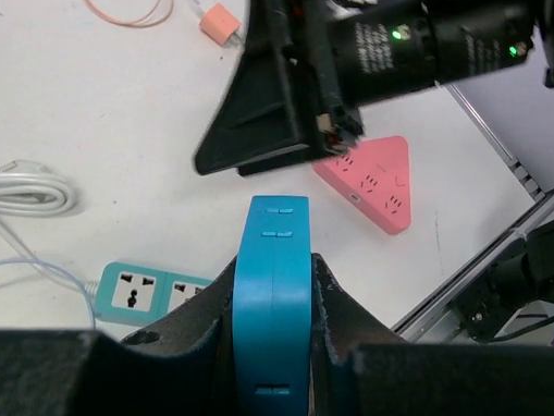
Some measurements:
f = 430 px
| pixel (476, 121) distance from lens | 75.3 centimeters |
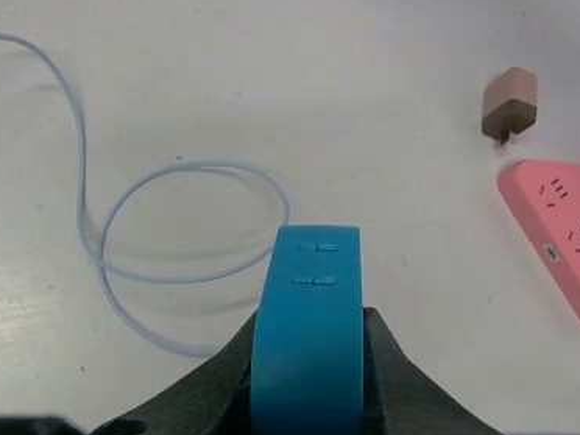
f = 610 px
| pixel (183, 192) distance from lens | 40.2 centimeters |
